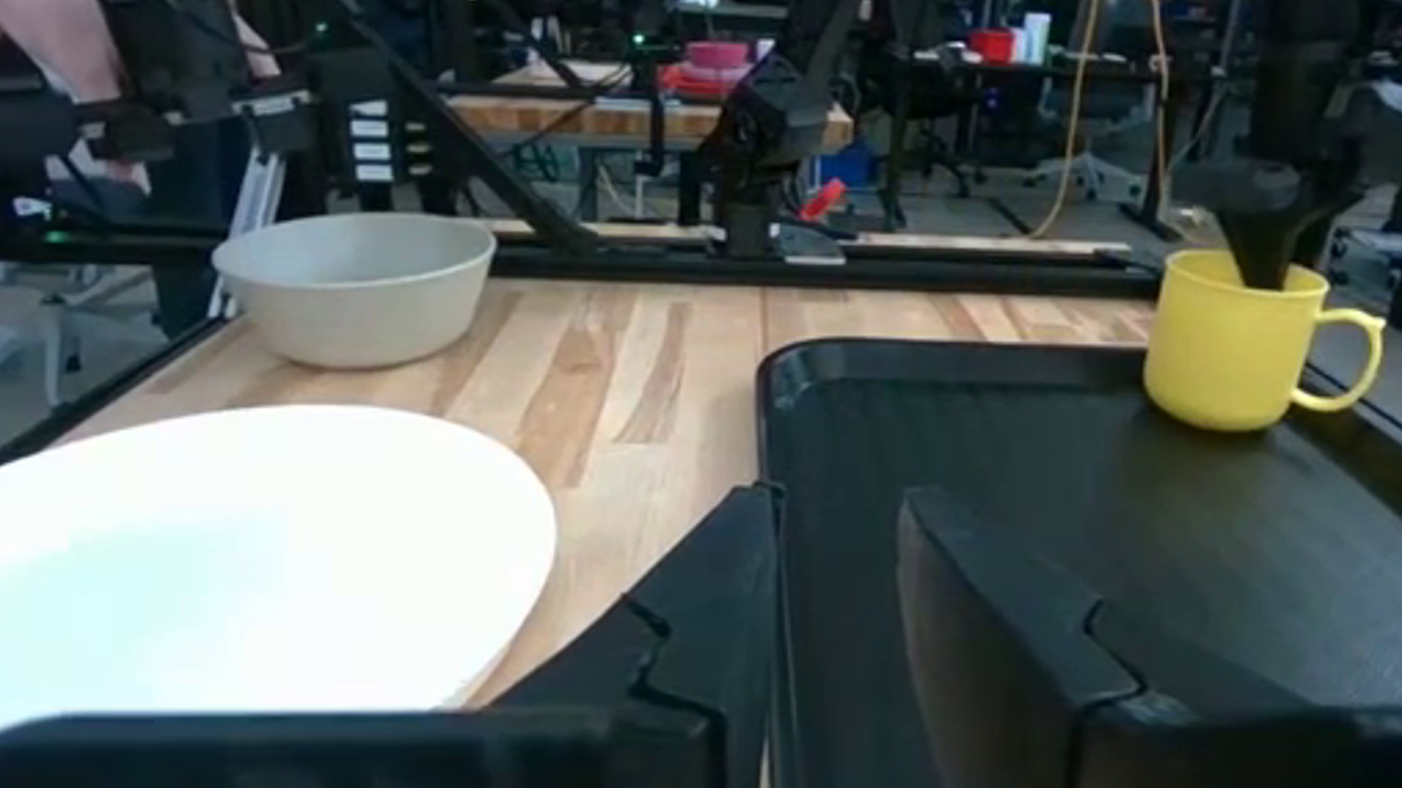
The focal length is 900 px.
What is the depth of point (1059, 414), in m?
0.539
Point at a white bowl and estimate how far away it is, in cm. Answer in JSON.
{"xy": [353, 285], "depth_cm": 50.4}
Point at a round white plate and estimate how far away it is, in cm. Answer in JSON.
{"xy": [282, 560], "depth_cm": 37.4}
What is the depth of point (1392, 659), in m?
0.343
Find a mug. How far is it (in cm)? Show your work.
Pixel: (1229, 345)
Opposite edges: (1248, 432), (1277, 294)
Span in the image = sqrt((1277 - 1248)^2 + (432 - 294)^2) = 141 px
True span ≈ 8.1 cm
Depth = focal length * true span / span in the image = 900 * 8.1 / 141 = 51.7 cm
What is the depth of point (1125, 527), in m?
0.423
